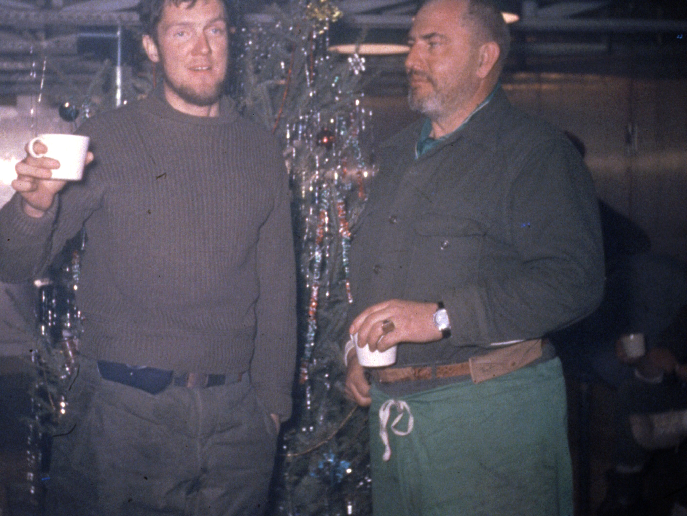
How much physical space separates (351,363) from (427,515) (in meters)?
0.52

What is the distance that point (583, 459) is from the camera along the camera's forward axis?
5.00 meters

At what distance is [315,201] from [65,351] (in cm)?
147

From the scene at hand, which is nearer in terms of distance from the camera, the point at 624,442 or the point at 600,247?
the point at 600,247

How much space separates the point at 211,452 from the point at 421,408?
0.61 metres

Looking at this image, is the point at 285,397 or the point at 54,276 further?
the point at 54,276

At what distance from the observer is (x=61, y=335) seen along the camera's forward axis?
4.17m

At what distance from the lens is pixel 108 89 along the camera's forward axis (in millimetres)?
4374

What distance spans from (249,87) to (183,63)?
1.47 meters

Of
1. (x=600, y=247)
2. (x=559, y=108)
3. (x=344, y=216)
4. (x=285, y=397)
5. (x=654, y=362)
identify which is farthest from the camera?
(x=559, y=108)

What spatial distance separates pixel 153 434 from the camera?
2277 mm

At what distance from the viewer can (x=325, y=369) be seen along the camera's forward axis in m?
3.96

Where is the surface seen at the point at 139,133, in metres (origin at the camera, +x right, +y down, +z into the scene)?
(-0.60, -0.37, 2.42)

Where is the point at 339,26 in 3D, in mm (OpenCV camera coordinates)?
(-21, -1283, 4608)

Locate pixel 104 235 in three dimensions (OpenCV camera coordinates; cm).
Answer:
(-69, -6, 236)

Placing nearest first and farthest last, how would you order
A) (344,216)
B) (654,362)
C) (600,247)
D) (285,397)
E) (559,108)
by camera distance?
(600,247), (285,397), (344,216), (654,362), (559,108)

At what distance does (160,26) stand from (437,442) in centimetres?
143

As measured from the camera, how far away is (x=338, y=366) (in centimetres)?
392

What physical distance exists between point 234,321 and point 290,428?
1551mm

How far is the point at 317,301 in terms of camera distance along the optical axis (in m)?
3.86

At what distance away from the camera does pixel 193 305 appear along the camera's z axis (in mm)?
2341

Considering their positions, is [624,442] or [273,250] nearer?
[273,250]

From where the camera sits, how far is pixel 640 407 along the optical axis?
489cm
